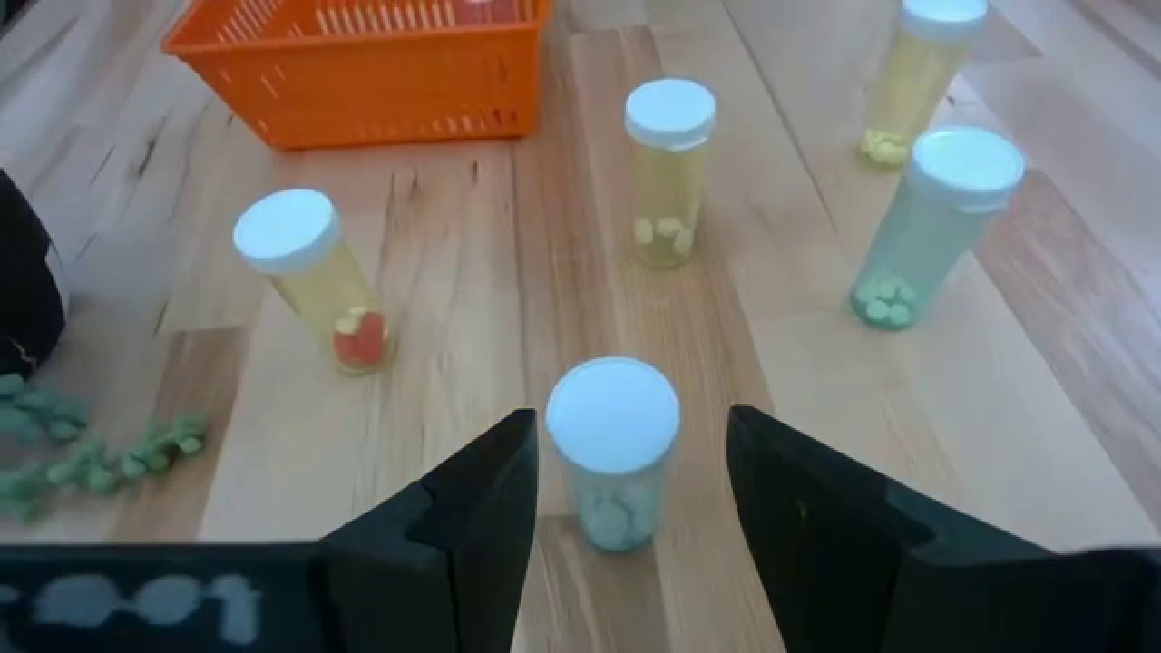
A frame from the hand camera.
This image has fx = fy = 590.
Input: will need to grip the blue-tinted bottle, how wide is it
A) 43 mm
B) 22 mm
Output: B) 22 mm
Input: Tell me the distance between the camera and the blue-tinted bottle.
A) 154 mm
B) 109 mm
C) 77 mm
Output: B) 109 mm
